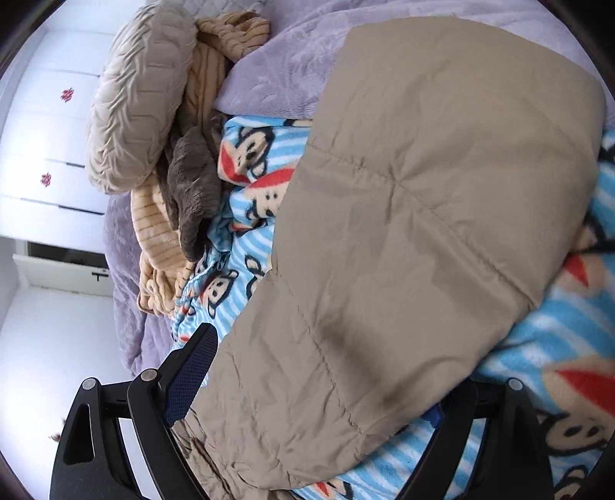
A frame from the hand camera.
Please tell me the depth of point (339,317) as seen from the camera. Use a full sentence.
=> In this image, the depth of point (339,317) is roughly 0.123 meters.
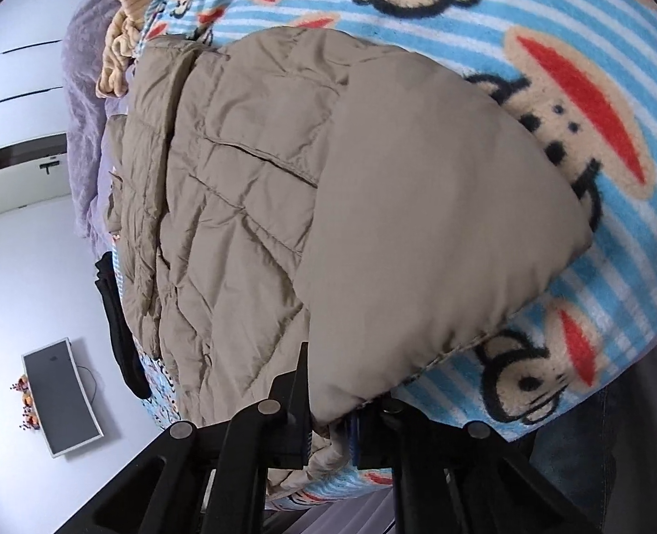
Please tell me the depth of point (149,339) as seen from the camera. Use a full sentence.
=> In this image, the depth of point (149,339) is roughly 0.426 meters.
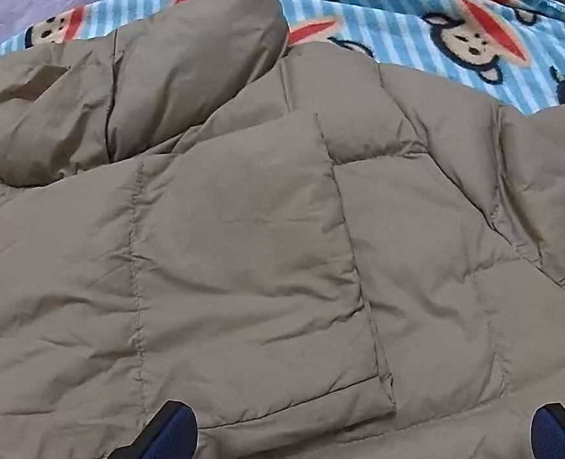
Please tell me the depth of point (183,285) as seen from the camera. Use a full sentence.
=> In this image, the depth of point (183,285) is roughly 0.163 meters.
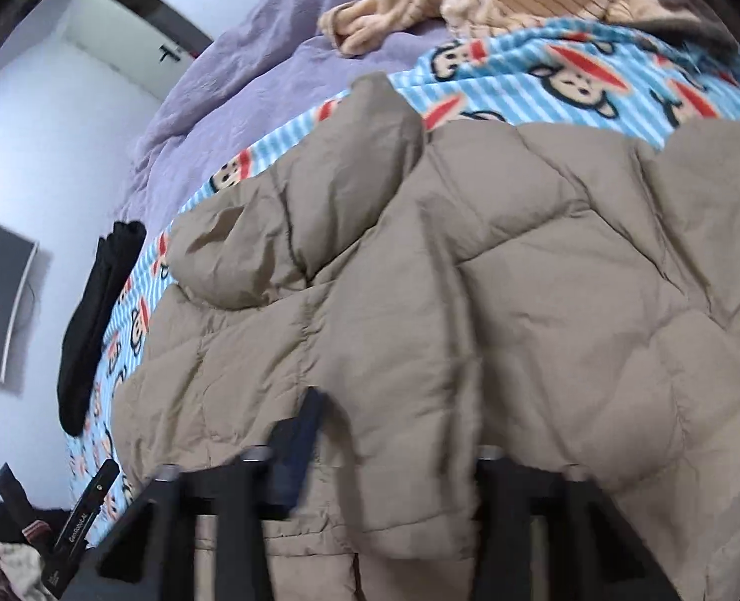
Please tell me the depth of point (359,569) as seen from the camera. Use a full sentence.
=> In this image, the depth of point (359,569) is roughly 0.106 meters.
